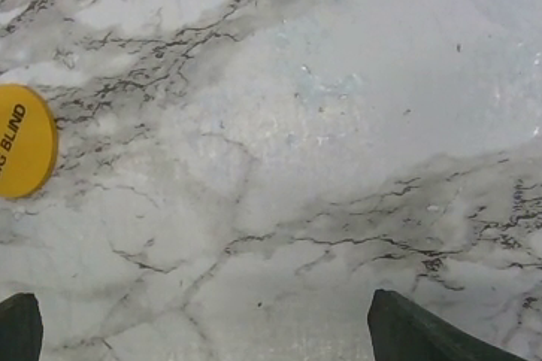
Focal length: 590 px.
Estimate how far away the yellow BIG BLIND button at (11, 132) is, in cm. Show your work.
Physical size ≈ 4.7 cm
Edges: (11, 85), (11, 197)
Size in pixels = 197 - 85 = 112 px
Distance from the camera = focal length * physical size / size in pixels = 590 * 4.7 / 112 = 24.8 cm
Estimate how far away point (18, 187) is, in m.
0.247
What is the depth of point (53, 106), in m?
0.240
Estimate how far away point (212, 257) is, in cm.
21.8
